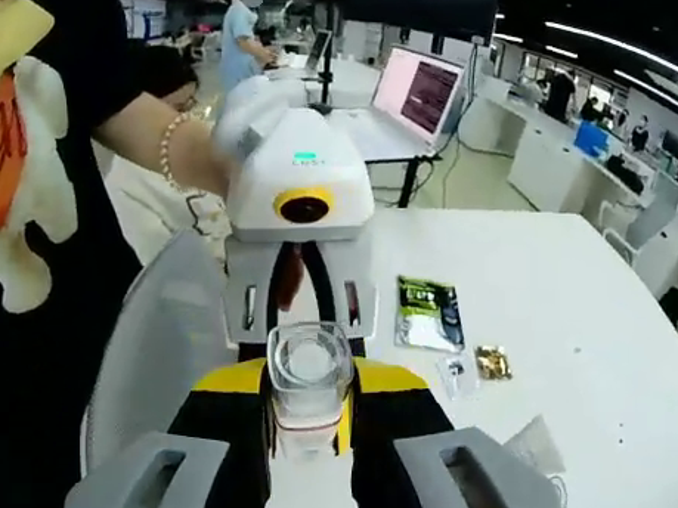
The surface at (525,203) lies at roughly 260 cm from the camera.
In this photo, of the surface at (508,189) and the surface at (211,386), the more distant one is the surface at (508,189).
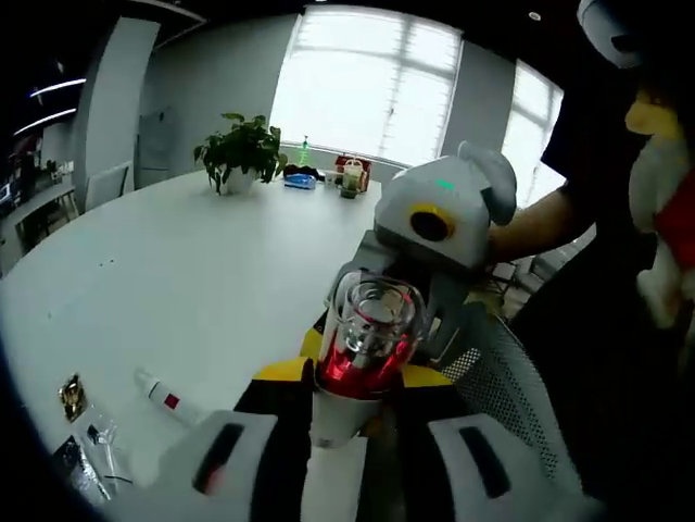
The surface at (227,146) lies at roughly 69 cm from the camera.
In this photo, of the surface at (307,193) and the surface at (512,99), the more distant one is the surface at (512,99).
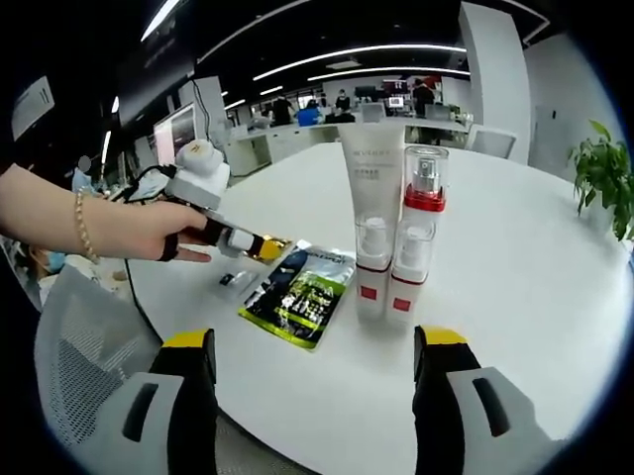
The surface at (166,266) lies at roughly 37 cm from the camera.
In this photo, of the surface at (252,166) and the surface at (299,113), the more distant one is the surface at (252,166).
